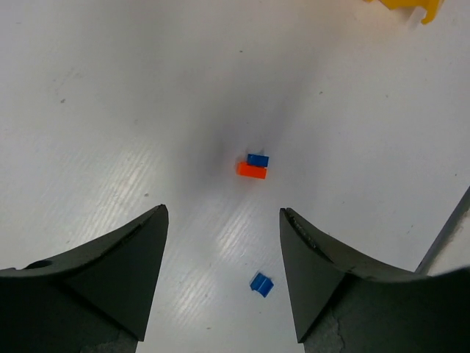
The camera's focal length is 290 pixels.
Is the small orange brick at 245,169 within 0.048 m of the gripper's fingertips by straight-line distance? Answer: No
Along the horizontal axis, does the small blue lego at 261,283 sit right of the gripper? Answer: Yes
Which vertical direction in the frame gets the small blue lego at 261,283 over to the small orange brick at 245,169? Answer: up
